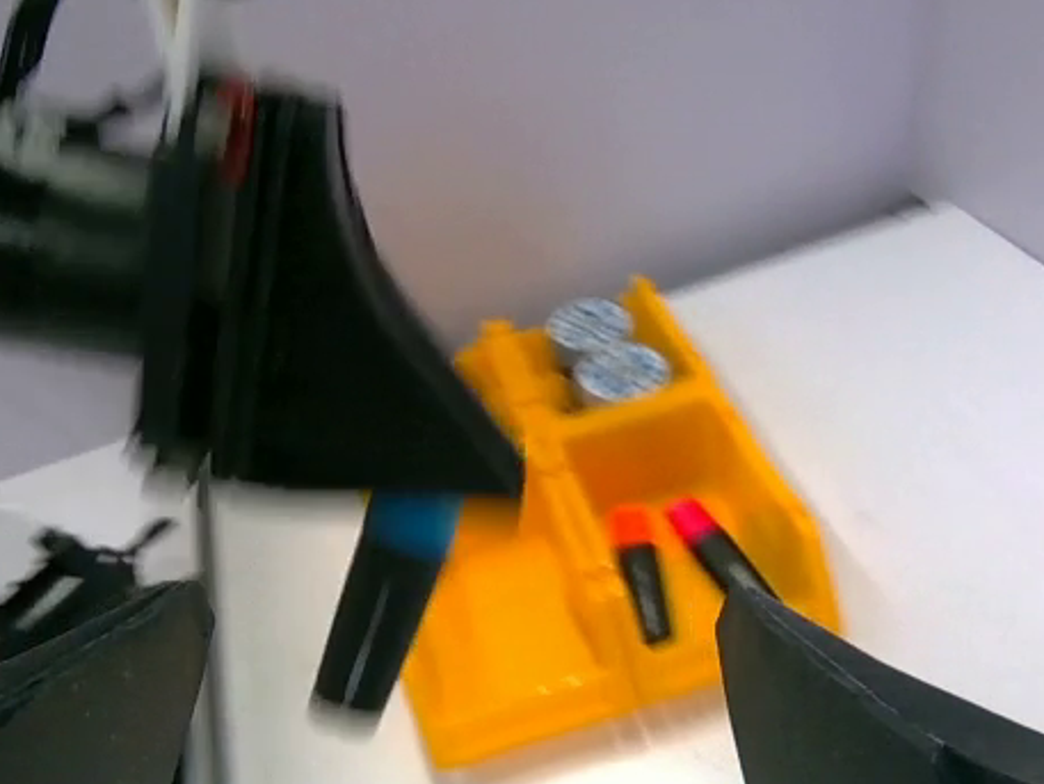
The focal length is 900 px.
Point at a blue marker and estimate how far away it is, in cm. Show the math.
Pixel: (410, 531)
Edges: (346, 585), (424, 610)
Apparent size = sqrt((424 - 346)**2 + (610 - 585)**2) = 82 px
True size ~ 2.5 cm
Distance from the camera = focal length * true size / apparent size = 900 * 2.5 / 82 = 27.4 cm
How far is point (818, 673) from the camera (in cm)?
10.6
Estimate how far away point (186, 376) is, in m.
0.214
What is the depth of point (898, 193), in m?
0.856
